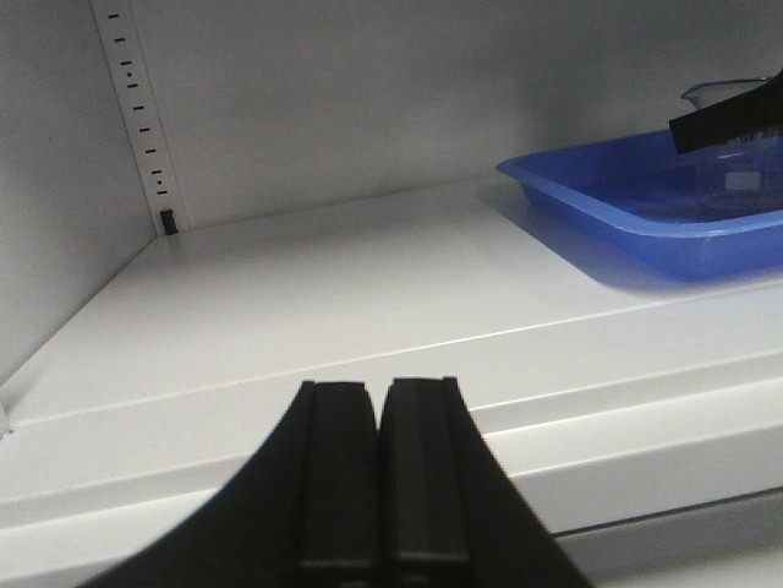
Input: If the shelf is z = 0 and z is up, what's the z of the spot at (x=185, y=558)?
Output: ~8.3 centimetres
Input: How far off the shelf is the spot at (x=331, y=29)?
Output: ~14.3 centimetres
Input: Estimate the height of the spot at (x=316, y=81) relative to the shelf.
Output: ~10.1 centimetres
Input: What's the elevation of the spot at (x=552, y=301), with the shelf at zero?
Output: ~0.0 centimetres
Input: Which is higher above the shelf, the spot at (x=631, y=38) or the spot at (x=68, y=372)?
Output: The spot at (x=631, y=38)
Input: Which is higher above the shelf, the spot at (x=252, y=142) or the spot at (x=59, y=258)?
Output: The spot at (x=252, y=142)
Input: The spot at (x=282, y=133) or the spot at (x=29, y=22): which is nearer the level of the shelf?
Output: The spot at (x=282, y=133)
